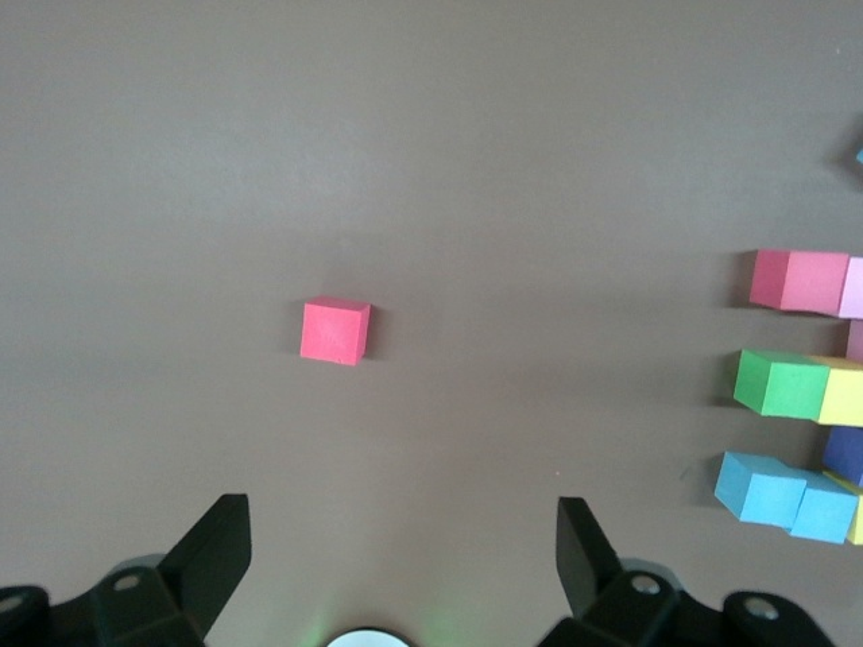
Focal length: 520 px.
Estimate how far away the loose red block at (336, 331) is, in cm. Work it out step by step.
True size ≈ 6.9 cm
Opposite edges: (302, 327), (366, 335)
Size in pixels = √((366 - 302)² + (335 - 327)²) = 64 px
Depth = focal length × true size / size in pixels = 520 × 6.9 / 64 = 56.1 cm
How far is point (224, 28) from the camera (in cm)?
55.8
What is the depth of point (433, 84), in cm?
56.1
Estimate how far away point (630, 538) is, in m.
0.661
